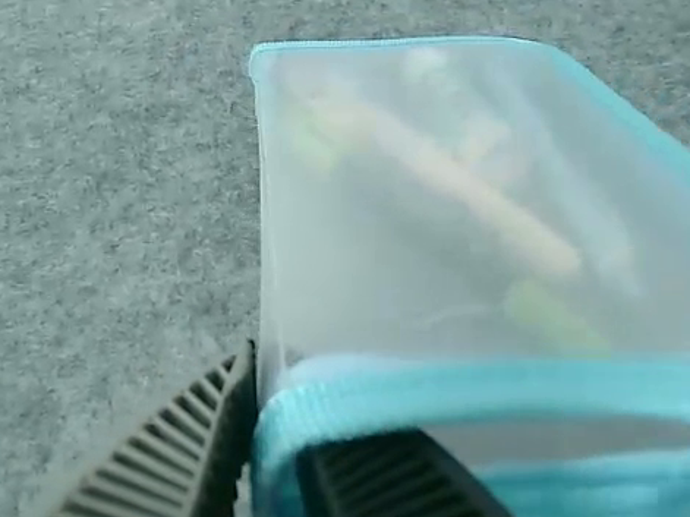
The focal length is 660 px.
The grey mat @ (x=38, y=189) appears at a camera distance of 0.267 m.
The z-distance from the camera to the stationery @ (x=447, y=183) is 0.209 m.
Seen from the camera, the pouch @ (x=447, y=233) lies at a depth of 0.198 m.
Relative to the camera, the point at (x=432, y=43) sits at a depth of 0.272 m.
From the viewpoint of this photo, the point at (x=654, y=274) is 0.191 m away.
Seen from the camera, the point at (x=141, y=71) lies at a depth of 0.291 m.
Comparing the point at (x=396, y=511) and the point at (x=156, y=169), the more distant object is the point at (x=156, y=169).
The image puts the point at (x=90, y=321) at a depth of 0.240 m.
